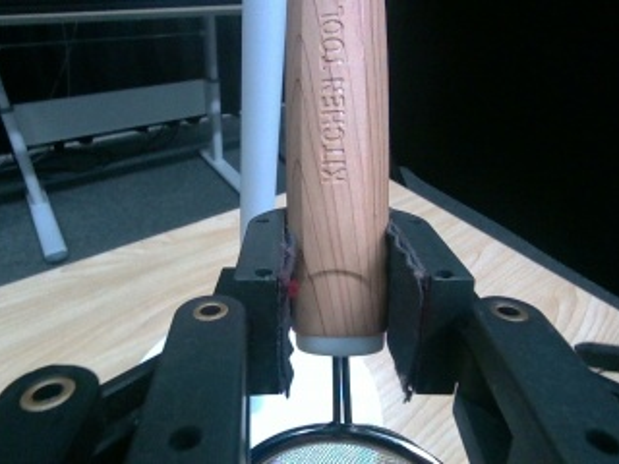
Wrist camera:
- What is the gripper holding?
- It is holding the wooden handle of a kitchen utensil between its jaws.
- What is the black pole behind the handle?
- The pole behind the handle is white, not black, and it isn't clear what it belongs to.
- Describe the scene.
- A black two-fingered gripper is above a light wood-grain tabletop, with a wooden-handled utensil upright between its jaws. The utensil has a metal rim at its lower end, over a round white object on the table, and a white pole stands behind it. In the background are a grey floor, a white-legged table or desk frame and a dark area on the right.
- Range to the wooden handle seen at column 337, row 174 in centimetres?
- Around 9.6 centimeters.
